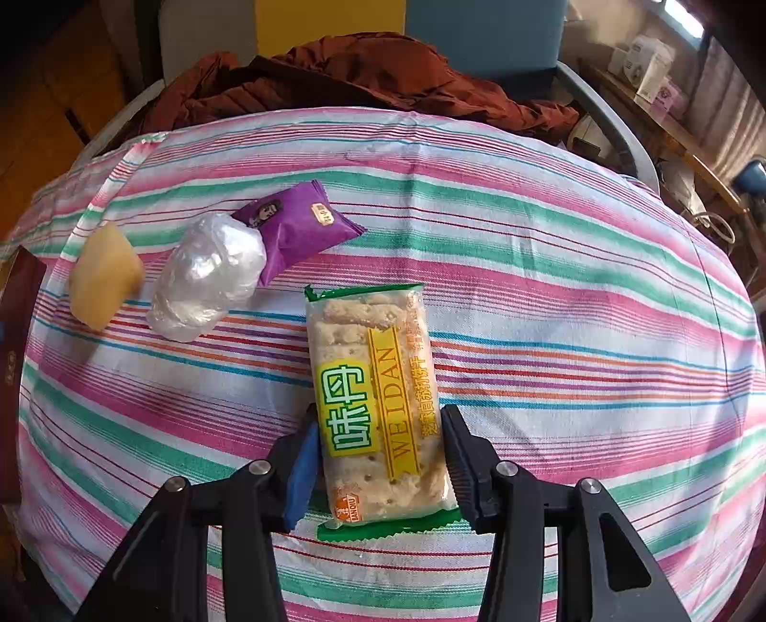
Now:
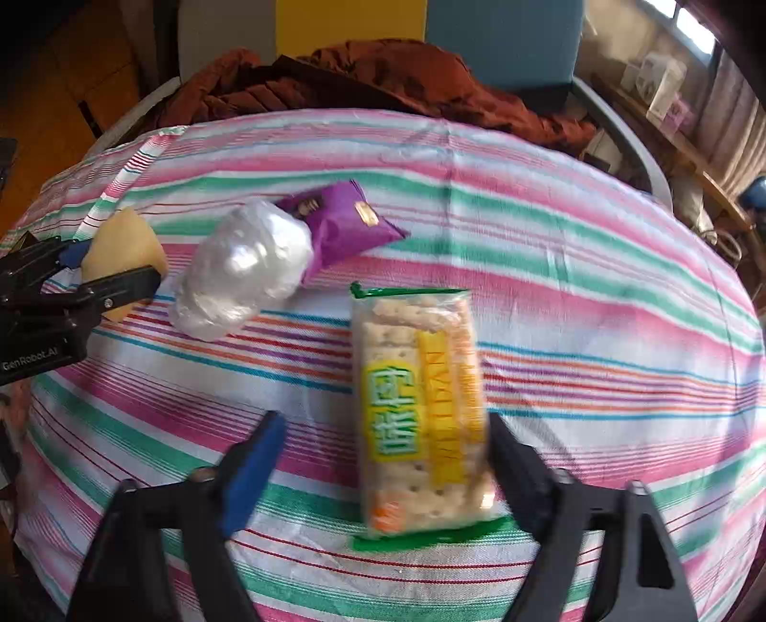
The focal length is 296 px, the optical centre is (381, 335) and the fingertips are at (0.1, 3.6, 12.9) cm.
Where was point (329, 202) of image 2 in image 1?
[287, 206]
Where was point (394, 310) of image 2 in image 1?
[344, 309]
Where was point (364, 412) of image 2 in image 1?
[320, 408]
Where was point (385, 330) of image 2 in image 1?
[335, 330]
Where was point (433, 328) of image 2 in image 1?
[382, 325]
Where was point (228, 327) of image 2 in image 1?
[199, 328]
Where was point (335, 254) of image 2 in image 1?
[295, 255]
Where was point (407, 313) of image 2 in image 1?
[357, 312]
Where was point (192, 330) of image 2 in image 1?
[168, 332]
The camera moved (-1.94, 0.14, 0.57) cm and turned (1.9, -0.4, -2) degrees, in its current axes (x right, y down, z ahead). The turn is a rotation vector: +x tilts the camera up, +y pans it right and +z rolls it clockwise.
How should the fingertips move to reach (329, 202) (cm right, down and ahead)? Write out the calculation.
Match in image 1: (287, 206)
Lens distortion: too large to triangulate
Depth by eye ≈ 13.0 cm
Right of the camera ≈ -2.5 cm
Down from the camera ≈ -6.4 cm
Offset = (right, down, depth) − fingertips = (-2.5, -6.4, 13.0) − (0.1, 3.6, 12.9) = (-2.6, -10.0, 0.1) cm
Between the fingers? no
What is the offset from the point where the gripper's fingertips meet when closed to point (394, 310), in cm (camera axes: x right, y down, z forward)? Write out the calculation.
Match in image 1: (344, 309)
Lens distortion: small
Without the rotation = (344, 309) rotated by (-1.9, 0.4, 2) degrees = (347, 318)
Disparity in x = 347 − 394 = -47 px
Pixels from centre = 347 − 381 = -34 px
Depth = (focal length × move right − pixels from centre × move ahead) / disparity = (296 × (-1.94) − (-34) × 0.57) / (-47) = (-574.24 − (-19.38)) / (-47) = -554.86 / (-47) = 11.8 cm
Right of the camera = (x − centre x) × depth / focal length = (394 − 381) × 11.8 / 296 = 0.5 cm
Down from the camera = (y − centre y) × depth / focal length = (310 − 335) × 11.8 / 296 = -1.0 cm
Offset = (right, down, depth) − fingertips = (0.5, -1.0, 11.8) − (0.1, 3.6, 12.9) = (0.4, -4.6, -1.1) cm
Between the fingers? no
